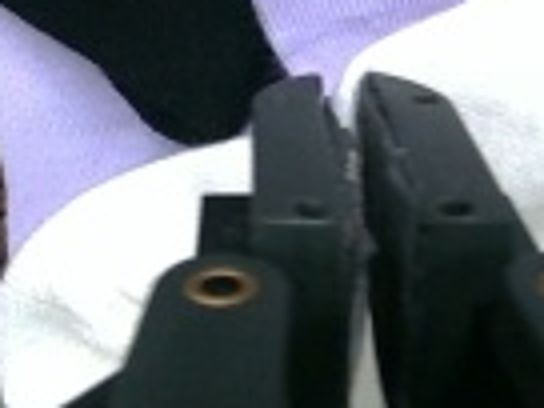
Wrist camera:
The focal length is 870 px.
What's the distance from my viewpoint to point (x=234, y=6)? approximately 12.8 cm
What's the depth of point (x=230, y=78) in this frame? approximately 12.0 cm
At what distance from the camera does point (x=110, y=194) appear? approximately 11.3 cm
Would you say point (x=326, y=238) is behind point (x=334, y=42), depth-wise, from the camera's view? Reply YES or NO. NO
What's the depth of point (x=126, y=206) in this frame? approximately 11.2 cm
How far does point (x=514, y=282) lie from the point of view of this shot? approximately 7.2 cm
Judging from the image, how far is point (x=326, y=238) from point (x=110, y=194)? approximately 4.4 cm
